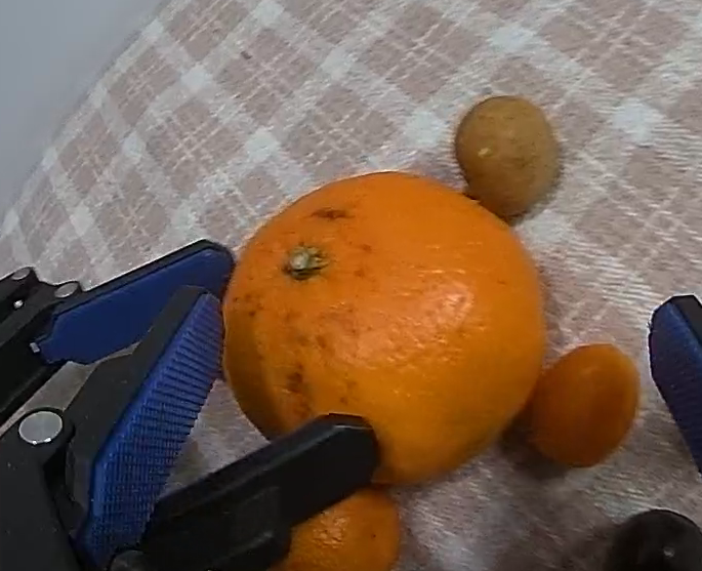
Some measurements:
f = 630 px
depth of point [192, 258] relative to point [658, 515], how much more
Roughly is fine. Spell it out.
Five centimetres.
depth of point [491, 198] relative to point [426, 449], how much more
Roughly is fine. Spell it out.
Three centimetres.
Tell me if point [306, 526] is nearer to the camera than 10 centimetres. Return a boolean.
False
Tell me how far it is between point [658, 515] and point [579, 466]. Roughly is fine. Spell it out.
Two centimetres.
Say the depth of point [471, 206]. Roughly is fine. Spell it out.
Thirteen centimetres.
